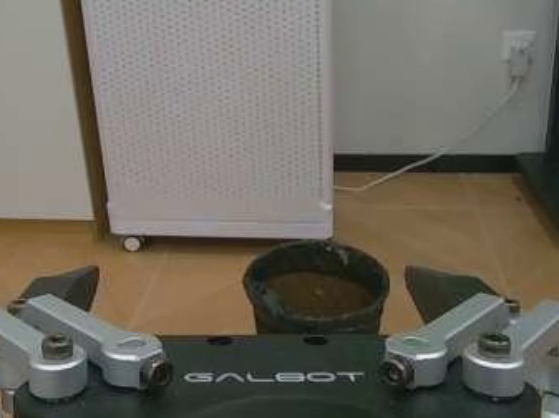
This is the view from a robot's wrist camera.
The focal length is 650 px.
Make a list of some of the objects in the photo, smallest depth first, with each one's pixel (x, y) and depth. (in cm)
- black bucket: [322, 287], 117.1 cm
- white power plug: [520, 60], 182.1 cm

